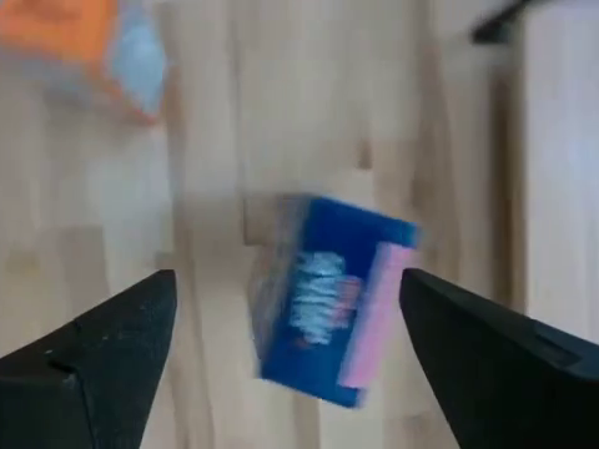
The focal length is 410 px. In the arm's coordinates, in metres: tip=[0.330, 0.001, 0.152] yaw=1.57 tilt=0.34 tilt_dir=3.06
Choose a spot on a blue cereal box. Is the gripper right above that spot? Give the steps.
Blue cereal box: at (331, 299)
Going straight down, the gripper lands at: (284, 273)
Gap right in the picture ≈ 0.016 m
Gap up in the picture ≈ -0.009 m
Picture right, in the arm's axes = (cos(yaw), sin(yaw)) = (cos(1.57), sin(1.57)) = (0.001, 1.000)
Picture up, in the arm's axes = (-sin(yaw), cos(yaw)) = (-1.000, 0.001)
Move = gap right * picture right + gap up * picture up = 0.016 * (0.001, 1.000) + (-0.009) * (-1.000, 0.001) = (0.009, 0.016) m
Target = tip + move = (0.330, 0.001) + (0.009, 0.016) = (0.339, 0.017) m
Distance to move = sqrt(0.009^2 + 0.016^2) = 0.018 m
Lined up (within 0.02 m)? 0.018 < 0.02, so yes
